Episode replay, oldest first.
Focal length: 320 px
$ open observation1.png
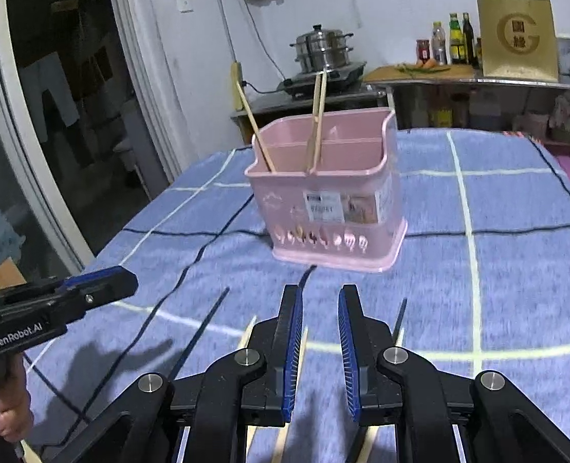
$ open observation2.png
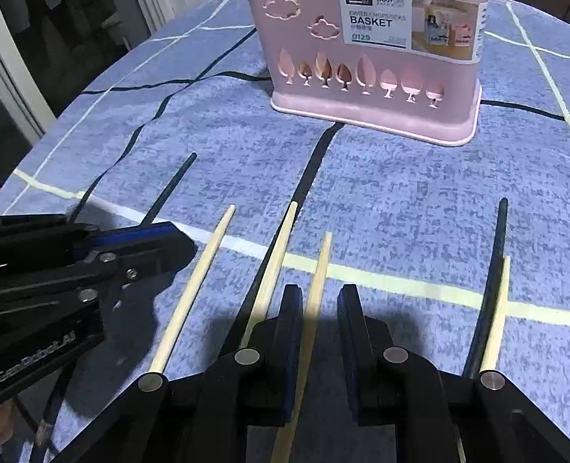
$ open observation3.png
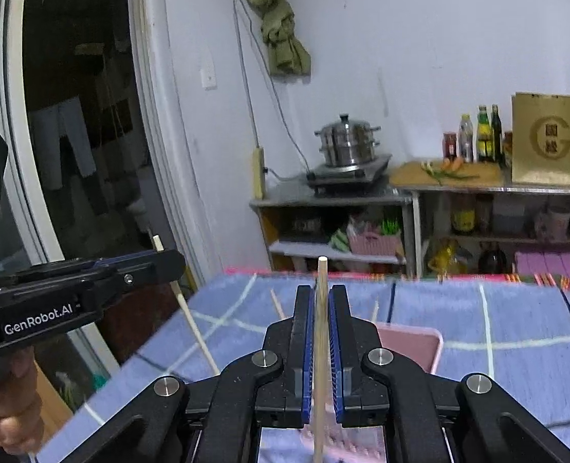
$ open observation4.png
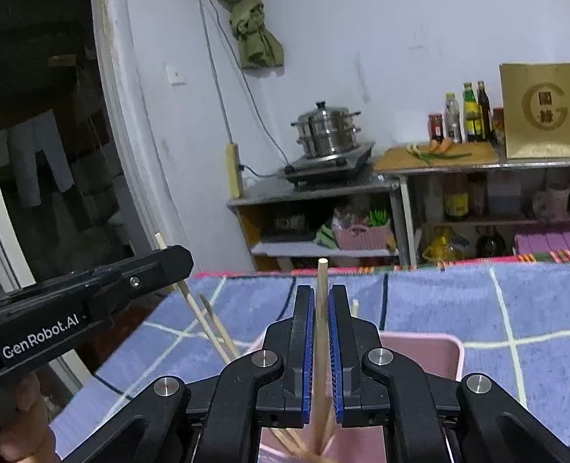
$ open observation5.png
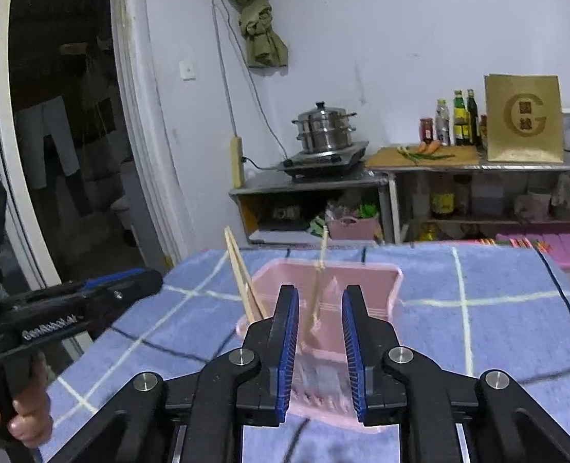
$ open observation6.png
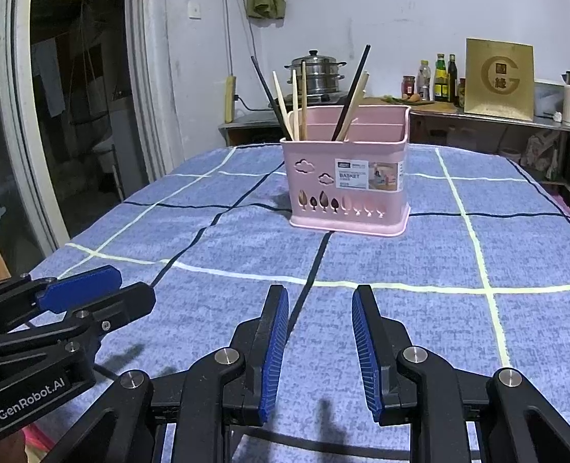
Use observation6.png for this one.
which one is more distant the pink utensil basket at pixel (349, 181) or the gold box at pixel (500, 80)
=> gold box
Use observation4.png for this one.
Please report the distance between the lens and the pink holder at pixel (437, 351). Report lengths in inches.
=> 7.1
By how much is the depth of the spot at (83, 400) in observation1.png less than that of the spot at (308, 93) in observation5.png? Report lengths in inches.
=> 53.3
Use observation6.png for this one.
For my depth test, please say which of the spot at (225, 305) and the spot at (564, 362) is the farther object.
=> spot at (225, 305)
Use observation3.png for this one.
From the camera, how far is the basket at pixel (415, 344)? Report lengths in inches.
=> 11.2
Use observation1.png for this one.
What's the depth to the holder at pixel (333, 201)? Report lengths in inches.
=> 11.3
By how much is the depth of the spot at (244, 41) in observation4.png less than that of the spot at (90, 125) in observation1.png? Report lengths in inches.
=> 58.2
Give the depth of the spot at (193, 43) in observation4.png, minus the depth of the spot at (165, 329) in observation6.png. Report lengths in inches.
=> 35.7
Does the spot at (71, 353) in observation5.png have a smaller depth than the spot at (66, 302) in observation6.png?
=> no
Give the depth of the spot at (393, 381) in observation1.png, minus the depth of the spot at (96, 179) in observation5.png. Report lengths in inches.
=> -111.6
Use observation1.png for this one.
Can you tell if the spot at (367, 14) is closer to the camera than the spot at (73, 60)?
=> yes
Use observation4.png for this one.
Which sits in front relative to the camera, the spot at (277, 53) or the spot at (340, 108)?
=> spot at (340, 108)
